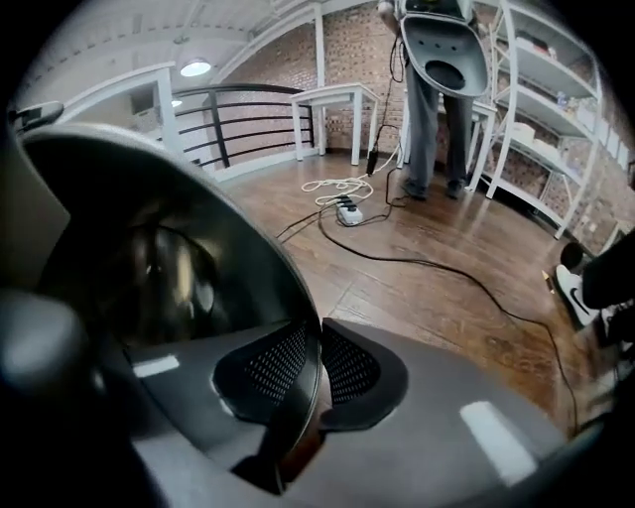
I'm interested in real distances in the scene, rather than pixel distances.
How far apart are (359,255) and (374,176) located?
0.890 metres

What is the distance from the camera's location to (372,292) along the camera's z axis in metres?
0.327

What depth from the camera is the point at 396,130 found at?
1447mm

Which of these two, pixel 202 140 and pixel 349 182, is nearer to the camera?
pixel 349 182

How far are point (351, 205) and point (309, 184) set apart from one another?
1.580 ft

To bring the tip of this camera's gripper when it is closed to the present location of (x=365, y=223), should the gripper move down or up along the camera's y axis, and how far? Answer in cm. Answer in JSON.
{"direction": "up", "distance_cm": 15.5}

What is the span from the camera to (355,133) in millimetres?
1115

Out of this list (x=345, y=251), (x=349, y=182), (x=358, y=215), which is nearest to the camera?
(x=345, y=251)

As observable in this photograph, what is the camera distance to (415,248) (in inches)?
16.78

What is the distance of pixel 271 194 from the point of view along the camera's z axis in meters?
0.802

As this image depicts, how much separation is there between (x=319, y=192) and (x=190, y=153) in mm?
1380

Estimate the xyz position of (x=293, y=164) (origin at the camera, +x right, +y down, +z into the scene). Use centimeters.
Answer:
(-26.7, -95.7, 150.4)

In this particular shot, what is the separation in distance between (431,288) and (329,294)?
257mm

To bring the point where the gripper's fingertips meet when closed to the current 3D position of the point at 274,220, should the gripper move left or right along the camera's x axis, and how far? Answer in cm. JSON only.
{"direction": "left", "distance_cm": 16.5}

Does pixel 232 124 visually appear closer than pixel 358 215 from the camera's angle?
No

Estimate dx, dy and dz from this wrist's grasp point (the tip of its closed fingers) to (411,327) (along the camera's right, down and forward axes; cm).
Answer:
(19.8, 10.4, 15.0)

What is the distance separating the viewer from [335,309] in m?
0.303

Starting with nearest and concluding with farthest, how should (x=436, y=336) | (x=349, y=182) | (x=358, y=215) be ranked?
(x=436, y=336)
(x=358, y=215)
(x=349, y=182)

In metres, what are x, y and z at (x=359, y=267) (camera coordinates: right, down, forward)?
(0.111, 0.043, 0.384)

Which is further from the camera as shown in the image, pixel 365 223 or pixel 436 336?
pixel 365 223

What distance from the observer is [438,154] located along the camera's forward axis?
1291 mm

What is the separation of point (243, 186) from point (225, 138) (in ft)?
2.490

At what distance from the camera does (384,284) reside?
0.341 m

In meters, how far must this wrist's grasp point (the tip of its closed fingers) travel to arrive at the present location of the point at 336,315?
0.208

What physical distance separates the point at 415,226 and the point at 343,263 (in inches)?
13.82

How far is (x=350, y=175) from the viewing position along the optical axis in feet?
3.395

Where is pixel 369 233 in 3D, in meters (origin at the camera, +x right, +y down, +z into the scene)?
(0.177, -0.059, 0.491)
